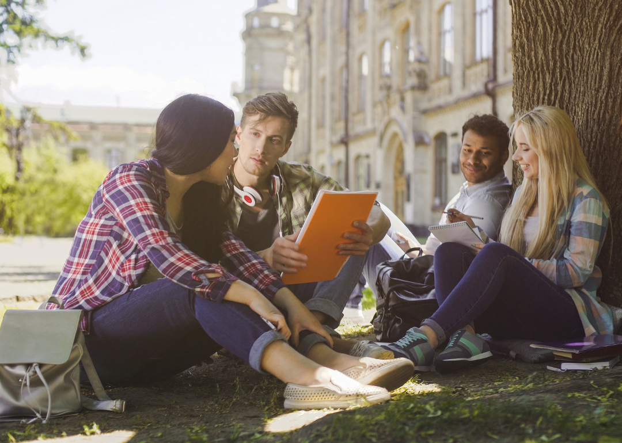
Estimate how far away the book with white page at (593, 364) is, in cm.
298.2
